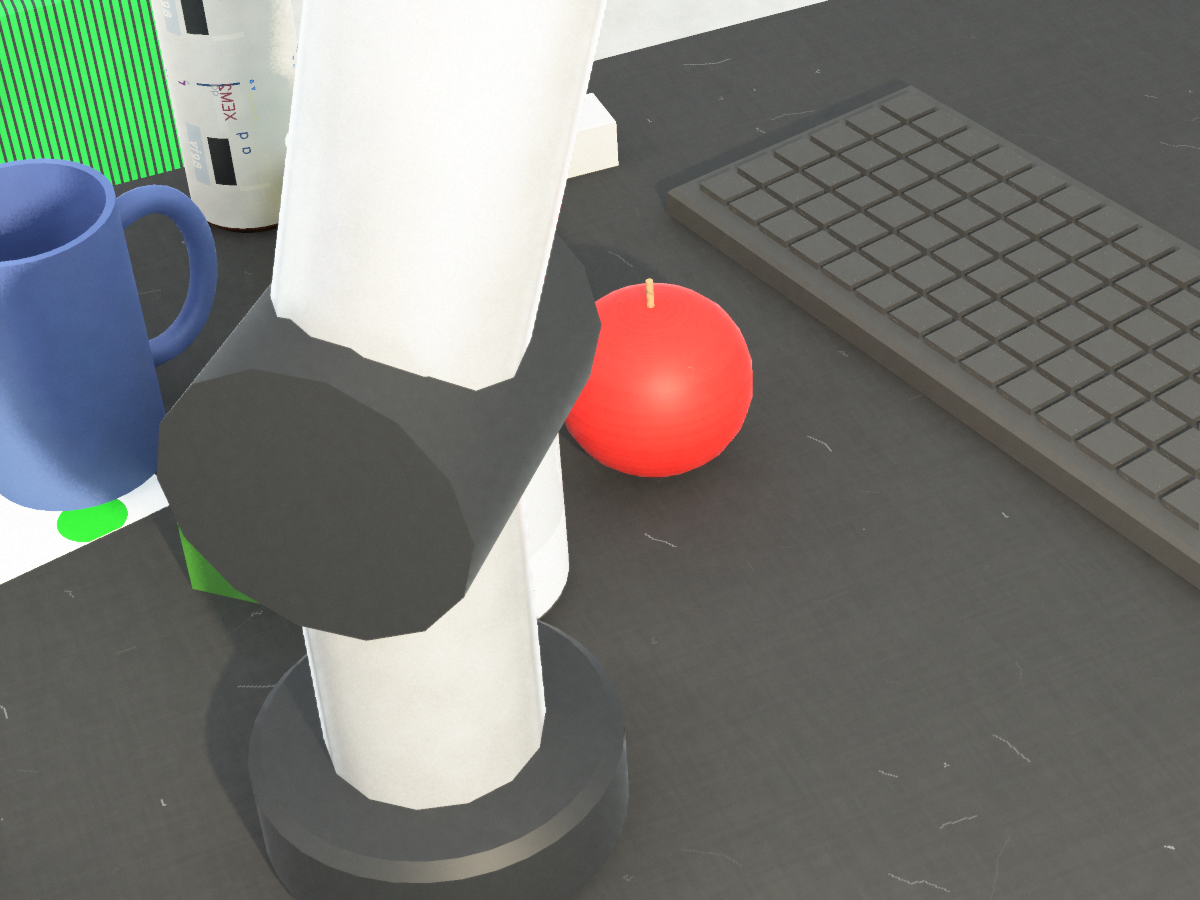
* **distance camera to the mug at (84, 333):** 71.1cm
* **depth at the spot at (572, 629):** 69.1cm
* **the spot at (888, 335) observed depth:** 78.1cm
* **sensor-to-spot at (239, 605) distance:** 70.8cm
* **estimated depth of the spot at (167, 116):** 238.2cm
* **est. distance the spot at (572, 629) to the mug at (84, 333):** 18.8cm
